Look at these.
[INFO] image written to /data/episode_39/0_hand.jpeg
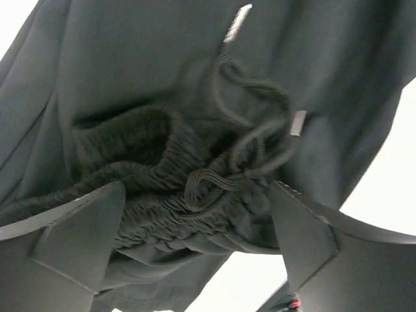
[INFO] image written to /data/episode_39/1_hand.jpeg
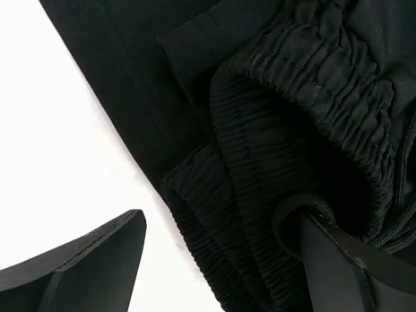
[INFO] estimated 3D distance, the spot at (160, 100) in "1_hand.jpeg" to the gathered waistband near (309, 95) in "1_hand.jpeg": 0.069 m.
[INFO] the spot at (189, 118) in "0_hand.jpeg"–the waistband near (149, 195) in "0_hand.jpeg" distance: 0.057 m.
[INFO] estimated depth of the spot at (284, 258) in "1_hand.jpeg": 0.154 m.
